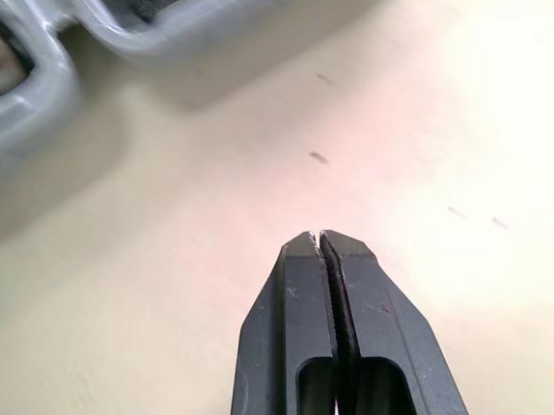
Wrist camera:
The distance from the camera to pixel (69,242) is 11.3 centimeters.
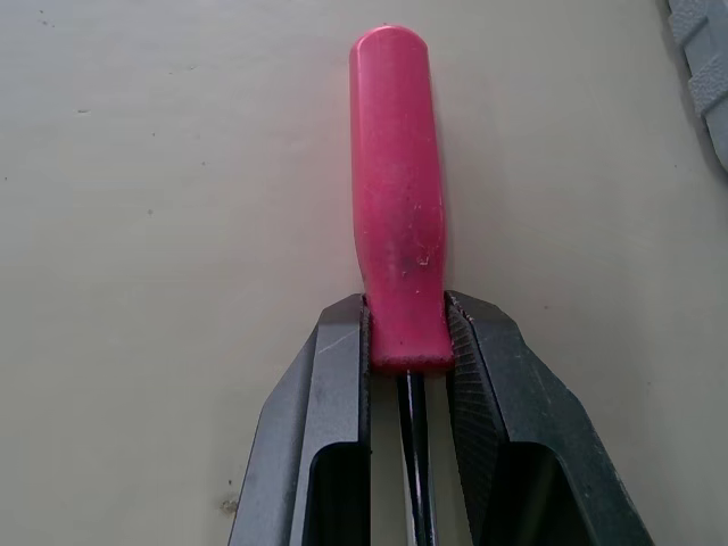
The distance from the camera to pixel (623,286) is 11.0 centimeters.
